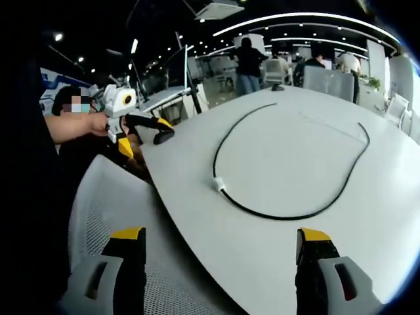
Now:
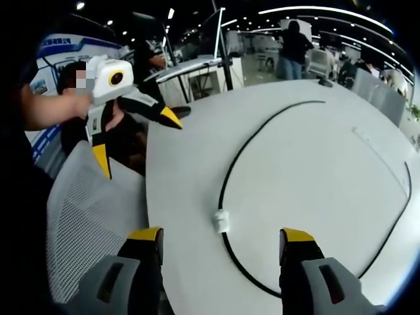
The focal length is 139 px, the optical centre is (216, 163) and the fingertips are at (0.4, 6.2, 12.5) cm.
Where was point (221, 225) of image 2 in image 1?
[219, 185]
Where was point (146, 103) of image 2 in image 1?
[146, 116]
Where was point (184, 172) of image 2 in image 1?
[182, 167]
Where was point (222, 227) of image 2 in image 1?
[219, 186]
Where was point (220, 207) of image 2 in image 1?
[215, 176]
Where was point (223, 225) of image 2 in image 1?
[220, 185]
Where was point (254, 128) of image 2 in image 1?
[226, 132]
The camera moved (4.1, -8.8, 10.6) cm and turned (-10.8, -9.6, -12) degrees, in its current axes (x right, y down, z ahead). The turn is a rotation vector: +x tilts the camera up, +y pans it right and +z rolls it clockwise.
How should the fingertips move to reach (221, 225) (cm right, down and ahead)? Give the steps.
Same point in image 1: (219, 185)
Lens distortion: small
With the camera's turn undone = (219, 185) rotated by (10.8, 9.6, 12) degrees = (240, 161)
Disparity in y = 161 − 225 = -64 px
Pixels from centre = 161 − 163 = -2 px
Depth = (focal length × move down − pixels from centre × move ahead) / disparity = (139 × (-8.8) − (-2) × 10.6) / (-64) = (-1223.2 − (-21.2)) / (-64) = -1202 / (-64) = 18.8 cm
Right of the camera ≈ 0.8 cm
Down from the camera ≈ 9.0 cm
From the fingertips = (right, down, depth) − fingertips = (0.8, 9.0, 18.8) − (0.4, 6.2, 12.5) = (0.4, 2.8, 6.3) cm
Would the fingertips close on that exact spot? no
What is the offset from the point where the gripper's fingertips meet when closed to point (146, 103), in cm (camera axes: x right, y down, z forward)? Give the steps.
Same point in image 1: (146, 116)
Lens distortion: too large to triangulate
Depth ≈ 20.4 cm
Right of the camera ≈ -12.1 cm
Down from the camera ≈ -10.4 cm
From the fingertips = (right, down, depth) − fingertips = (-12.1, -10.4, 20.4) − (0.4, 6.2, 12.5) = (-12.5, -16.6, 7.9) cm
Would the fingertips close on that exact spot? no
